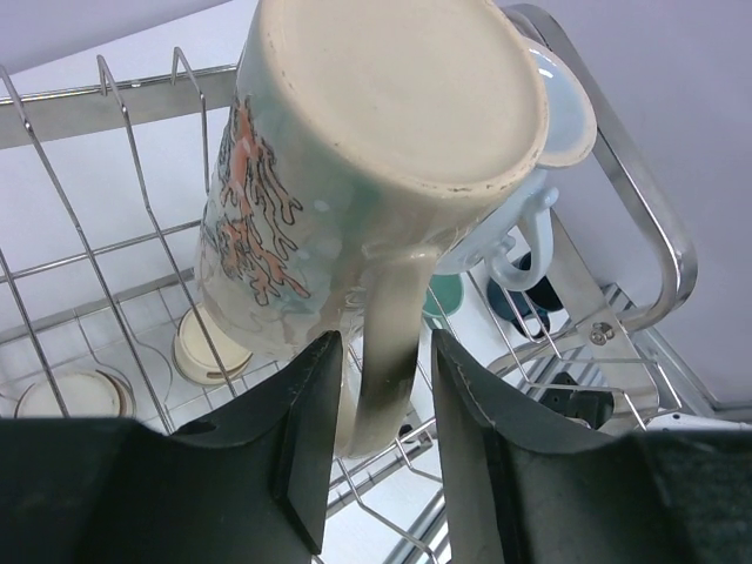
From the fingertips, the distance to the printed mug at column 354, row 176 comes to 7.1 cm.
